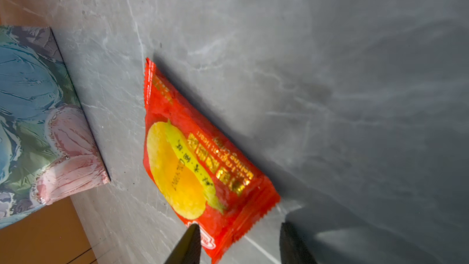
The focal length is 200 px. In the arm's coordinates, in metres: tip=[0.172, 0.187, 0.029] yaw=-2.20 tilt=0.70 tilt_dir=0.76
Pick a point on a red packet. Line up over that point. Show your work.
Red packet: at (220, 194)
Spot straight below the gripper: (240, 231)
Offset right in the picture ≈ -0.013 m
Offset up in the picture ≈ 0.013 m
Picture right, in the arm's axes = (cos(yaw), sin(yaw)) = (cos(-2.20), sin(-2.20)) = (-0.589, -0.808)
Picture up, in the arm's axes = (-sin(yaw), cos(yaw)) = (0.808, -0.589)
Move = offset right * picture right + offset up * picture up = -0.013 * (-0.589, -0.808) + 0.013 * (0.808, -0.589) = (0.018, 0.003) m
New position = tip + move = (0.172, 0.187) + (0.018, 0.003) = (0.190, 0.190) m
Distance to move = sqrt(0.018^2 + 0.003^2) = 0.018 m
Lined up to begin with (within 0.02 m)? 0.018 < 0.02, so yes
